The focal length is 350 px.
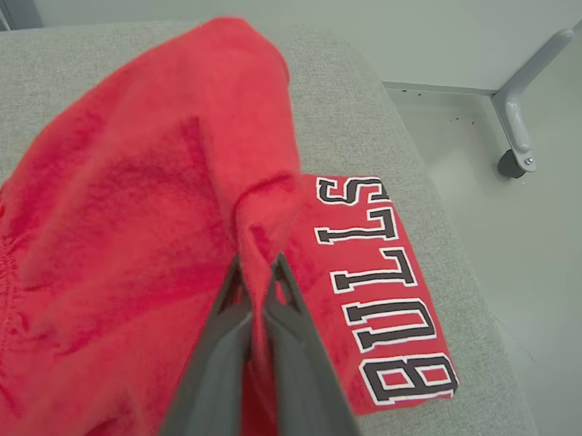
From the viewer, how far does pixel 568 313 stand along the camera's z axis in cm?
67.1

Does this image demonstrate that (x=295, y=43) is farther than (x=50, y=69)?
Yes

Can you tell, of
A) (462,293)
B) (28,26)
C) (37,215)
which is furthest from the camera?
(28,26)

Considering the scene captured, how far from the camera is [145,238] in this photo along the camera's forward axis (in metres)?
0.115

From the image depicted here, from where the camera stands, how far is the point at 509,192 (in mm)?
792

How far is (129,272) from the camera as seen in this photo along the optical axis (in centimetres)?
11.4

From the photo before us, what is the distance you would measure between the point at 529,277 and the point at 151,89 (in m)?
0.763

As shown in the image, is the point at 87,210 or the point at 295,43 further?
the point at 295,43

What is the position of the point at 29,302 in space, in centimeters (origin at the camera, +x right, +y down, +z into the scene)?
(-10.6, 3.4, 12.9)

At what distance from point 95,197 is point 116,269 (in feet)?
0.086

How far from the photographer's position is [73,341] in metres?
0.117

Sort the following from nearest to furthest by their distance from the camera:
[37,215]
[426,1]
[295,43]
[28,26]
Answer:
[37,215] < [295,43] < [28,26] < [426,1]

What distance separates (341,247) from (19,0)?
24.15 inches

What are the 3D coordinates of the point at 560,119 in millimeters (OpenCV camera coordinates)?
(644, -235, 927)

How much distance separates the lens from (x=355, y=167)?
11.33 inches

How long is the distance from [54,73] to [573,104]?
3.721ft

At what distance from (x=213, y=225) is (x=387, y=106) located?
0.894 ft

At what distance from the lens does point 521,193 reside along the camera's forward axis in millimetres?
798

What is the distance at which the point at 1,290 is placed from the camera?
0.431 ft

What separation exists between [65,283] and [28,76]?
21.8 centimetres

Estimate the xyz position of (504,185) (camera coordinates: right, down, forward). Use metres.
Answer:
(0.444, -0.066, 0.800)

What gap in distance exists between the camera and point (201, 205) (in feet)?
0.361

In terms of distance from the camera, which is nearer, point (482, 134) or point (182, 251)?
point (182, 251)
